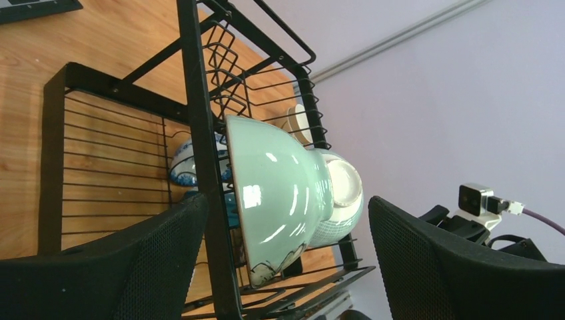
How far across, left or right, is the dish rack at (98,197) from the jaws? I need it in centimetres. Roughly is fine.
23 cm to the left
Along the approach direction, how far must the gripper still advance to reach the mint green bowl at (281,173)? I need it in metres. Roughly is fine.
0.02 m
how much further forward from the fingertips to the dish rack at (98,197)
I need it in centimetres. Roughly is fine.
11 cm
